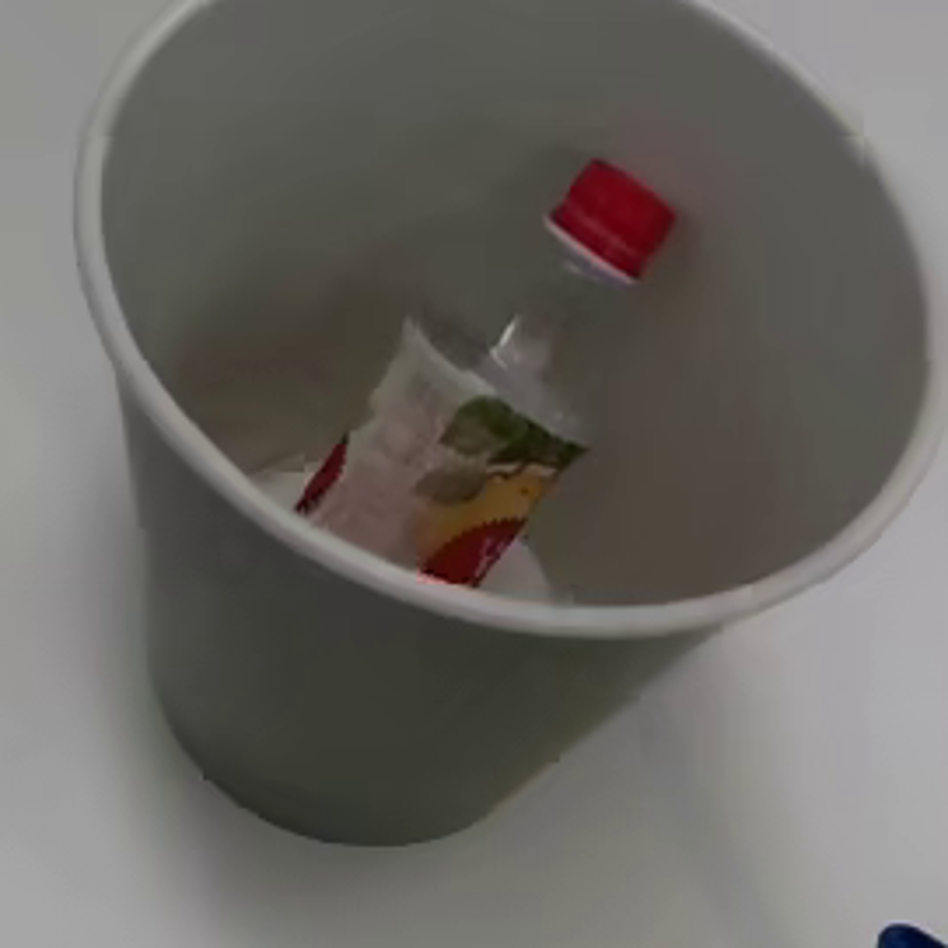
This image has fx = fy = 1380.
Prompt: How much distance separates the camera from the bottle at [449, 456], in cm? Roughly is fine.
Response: 40 cm

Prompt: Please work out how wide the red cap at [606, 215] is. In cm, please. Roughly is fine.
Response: 3 cm

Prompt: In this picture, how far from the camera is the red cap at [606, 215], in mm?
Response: 392 mm

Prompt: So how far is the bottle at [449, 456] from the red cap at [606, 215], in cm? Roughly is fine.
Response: 8 cm

